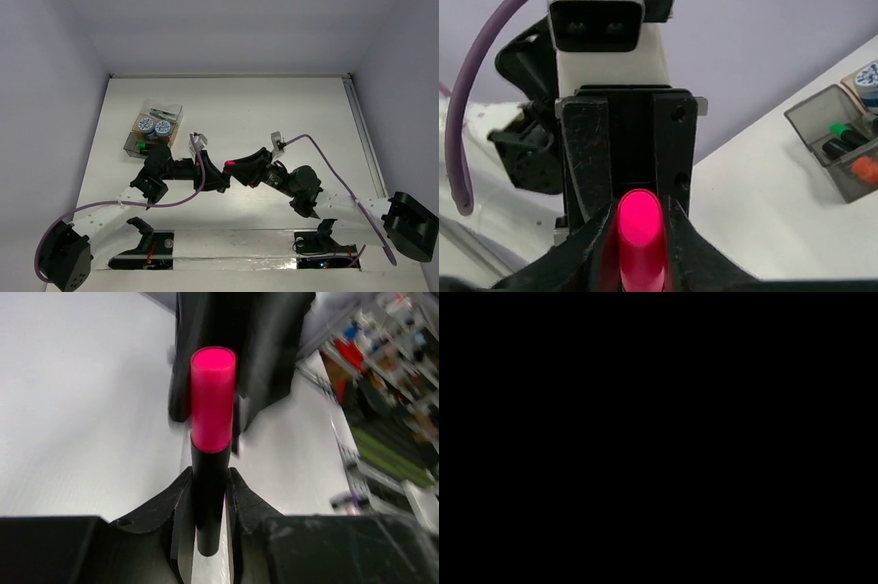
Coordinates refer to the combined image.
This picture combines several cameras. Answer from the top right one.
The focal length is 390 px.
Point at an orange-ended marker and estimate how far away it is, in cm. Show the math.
Pixel: (870, 168)
Edges: (863, 180), (875, 160)
Size in the image = √((875 - 863)² + (180 - 160)²) = 23 px
Physical size ≈ 2.5 cm
Distance = focal length · physical size / size in the image = 390 · 2.5 / 23 = 42.4 cm
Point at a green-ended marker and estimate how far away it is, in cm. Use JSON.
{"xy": [842, 130], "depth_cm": 50.8}
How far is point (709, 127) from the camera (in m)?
0.74
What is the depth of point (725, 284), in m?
0.07
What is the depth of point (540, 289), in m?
0.07
